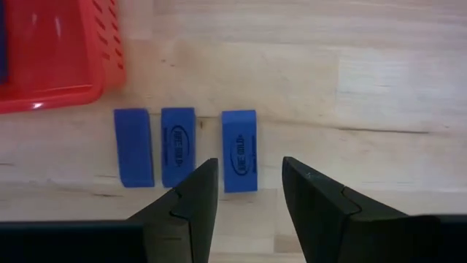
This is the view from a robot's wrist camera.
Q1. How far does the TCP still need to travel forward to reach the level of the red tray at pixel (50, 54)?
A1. approximately 5.4 cm

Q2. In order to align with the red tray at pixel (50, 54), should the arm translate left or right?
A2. left

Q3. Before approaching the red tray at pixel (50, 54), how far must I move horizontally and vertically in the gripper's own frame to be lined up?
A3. left: 12.0 cm, up: 4.8 cm

